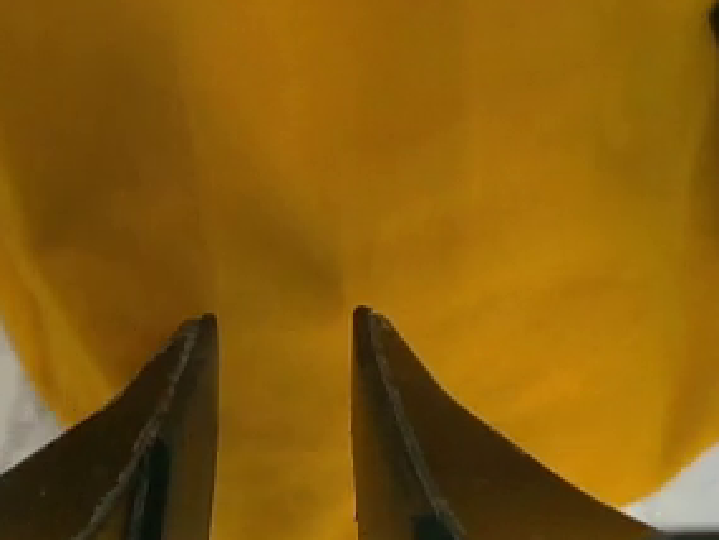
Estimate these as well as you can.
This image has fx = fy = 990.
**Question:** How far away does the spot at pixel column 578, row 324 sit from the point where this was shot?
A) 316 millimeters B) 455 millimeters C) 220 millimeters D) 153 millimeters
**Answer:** C

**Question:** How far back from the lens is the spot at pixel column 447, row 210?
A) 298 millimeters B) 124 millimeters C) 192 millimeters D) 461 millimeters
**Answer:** C

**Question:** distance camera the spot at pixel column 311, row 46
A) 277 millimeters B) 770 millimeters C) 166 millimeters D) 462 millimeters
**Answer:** C

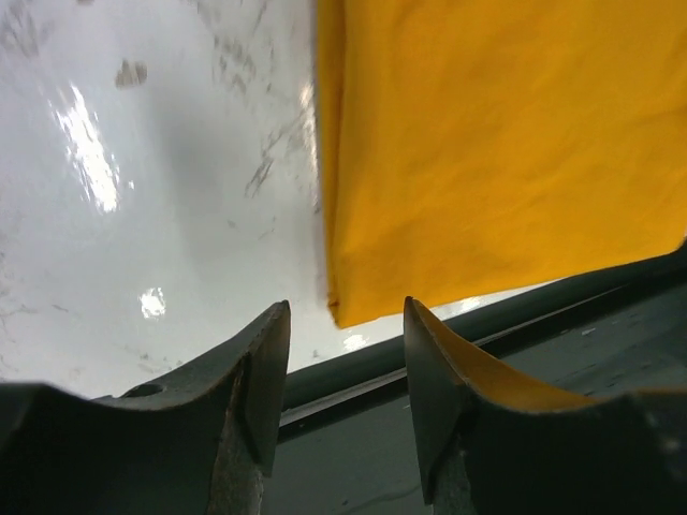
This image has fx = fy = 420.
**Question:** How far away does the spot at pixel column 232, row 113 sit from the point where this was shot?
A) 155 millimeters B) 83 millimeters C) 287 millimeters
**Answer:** A

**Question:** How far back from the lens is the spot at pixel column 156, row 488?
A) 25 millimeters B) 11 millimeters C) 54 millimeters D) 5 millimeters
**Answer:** C

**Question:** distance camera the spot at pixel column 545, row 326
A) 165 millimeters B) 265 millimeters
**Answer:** B

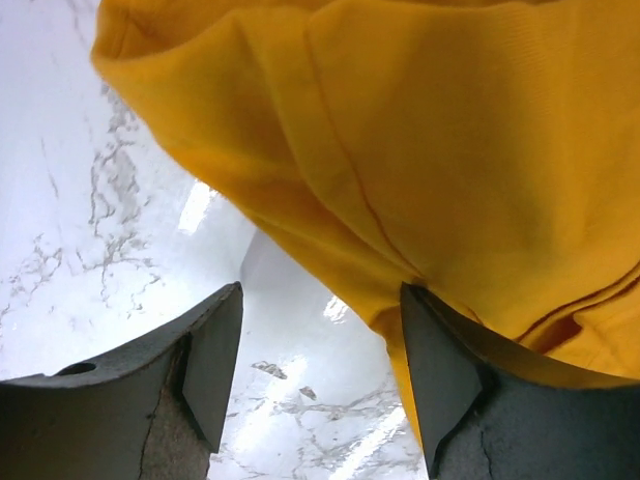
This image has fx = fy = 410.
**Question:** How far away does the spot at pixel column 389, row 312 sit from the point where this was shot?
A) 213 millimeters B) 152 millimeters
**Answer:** B

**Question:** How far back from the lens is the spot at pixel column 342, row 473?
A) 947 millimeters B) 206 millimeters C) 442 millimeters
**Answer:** B

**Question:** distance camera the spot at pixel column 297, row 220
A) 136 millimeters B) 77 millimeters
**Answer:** A

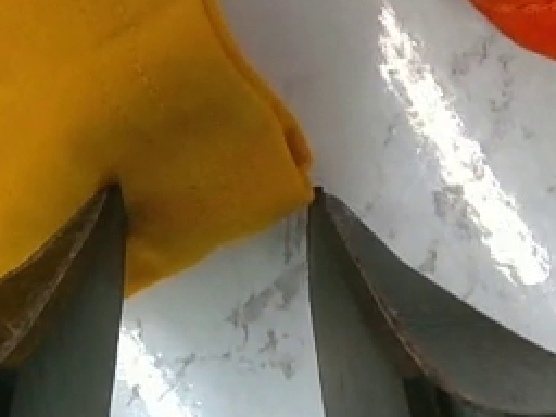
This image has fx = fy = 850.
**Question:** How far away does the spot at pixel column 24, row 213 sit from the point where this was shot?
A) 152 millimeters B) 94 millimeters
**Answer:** A

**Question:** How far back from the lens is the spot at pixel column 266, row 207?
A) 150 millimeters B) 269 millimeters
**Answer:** A

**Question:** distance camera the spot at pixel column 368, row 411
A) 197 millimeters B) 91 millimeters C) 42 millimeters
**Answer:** B

